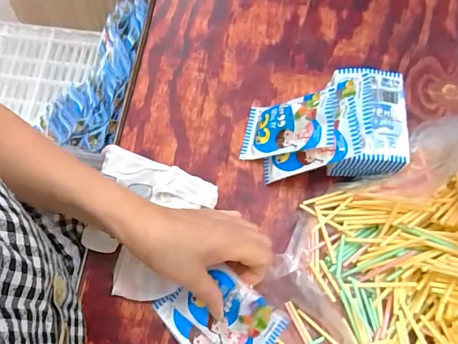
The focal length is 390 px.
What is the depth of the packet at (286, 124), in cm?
40.3
